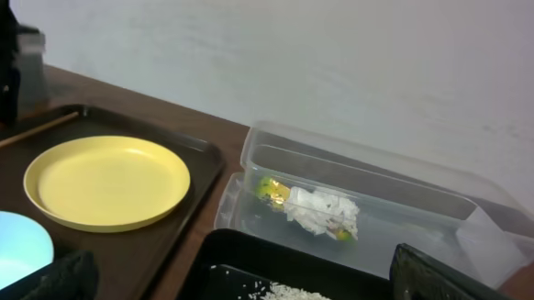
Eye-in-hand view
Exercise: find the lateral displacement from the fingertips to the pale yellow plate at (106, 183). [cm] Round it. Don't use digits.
left: seventeen centimetres
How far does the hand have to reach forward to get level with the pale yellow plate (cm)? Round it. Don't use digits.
twenty-six centimetres
